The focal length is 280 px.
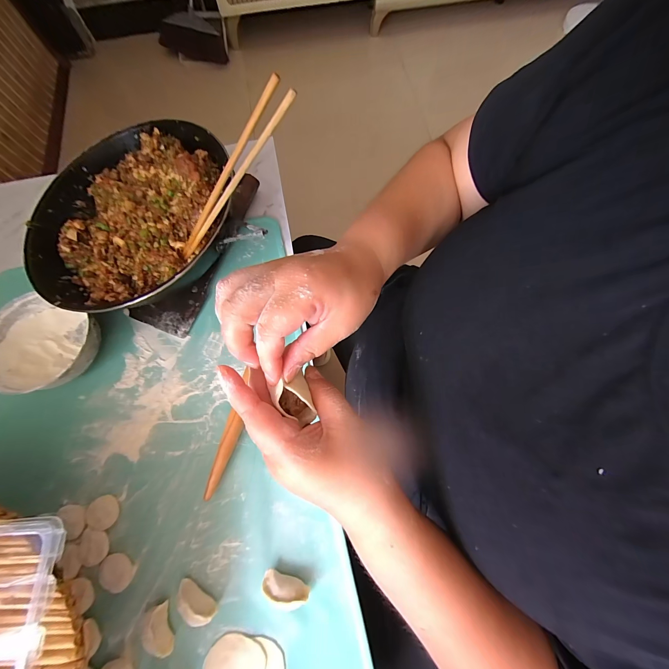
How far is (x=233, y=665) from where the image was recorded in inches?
12.38

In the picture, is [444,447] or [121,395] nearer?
[444,447]

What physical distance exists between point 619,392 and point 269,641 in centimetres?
43.7

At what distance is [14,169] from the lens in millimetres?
1139

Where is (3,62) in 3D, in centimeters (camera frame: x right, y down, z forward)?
(-141.0, -115.7, 120.0)

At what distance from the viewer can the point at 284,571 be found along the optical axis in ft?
1.119

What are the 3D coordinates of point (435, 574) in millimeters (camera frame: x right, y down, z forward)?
(62, 146, 172)

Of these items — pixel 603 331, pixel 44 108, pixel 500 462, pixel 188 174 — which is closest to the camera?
pixel 603 331

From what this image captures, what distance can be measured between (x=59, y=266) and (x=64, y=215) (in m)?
0.089

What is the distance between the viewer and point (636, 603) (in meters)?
0.121

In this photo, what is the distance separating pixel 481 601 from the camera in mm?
180

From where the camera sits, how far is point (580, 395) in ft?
0.477

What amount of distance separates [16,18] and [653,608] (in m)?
2.538

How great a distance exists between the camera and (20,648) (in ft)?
0.760

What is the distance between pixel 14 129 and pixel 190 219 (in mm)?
1573

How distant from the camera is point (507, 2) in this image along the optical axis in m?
1.500

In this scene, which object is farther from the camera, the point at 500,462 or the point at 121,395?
the point at 121,395

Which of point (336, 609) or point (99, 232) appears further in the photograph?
point (99, 232)

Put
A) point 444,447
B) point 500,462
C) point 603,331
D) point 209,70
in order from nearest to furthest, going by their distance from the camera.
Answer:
point 603,331 → point 500,462 → point 444,447 → point 209,70

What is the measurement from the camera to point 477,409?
180 millimetres

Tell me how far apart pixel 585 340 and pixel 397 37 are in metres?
2.164

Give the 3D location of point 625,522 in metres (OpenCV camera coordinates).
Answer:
(0.128, 0.083, 0.124)

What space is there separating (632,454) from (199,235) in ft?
1.404
